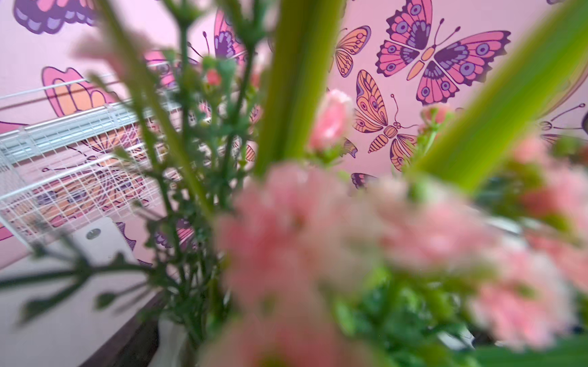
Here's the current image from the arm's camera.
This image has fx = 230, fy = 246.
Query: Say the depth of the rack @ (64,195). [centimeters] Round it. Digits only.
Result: 33
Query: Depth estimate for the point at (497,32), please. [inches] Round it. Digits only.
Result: 17
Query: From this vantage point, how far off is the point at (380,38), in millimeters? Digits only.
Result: 557
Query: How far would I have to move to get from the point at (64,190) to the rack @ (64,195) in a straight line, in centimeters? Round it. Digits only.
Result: 1
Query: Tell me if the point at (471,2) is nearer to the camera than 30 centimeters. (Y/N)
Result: N
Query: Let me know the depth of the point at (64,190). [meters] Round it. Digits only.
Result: 0.32
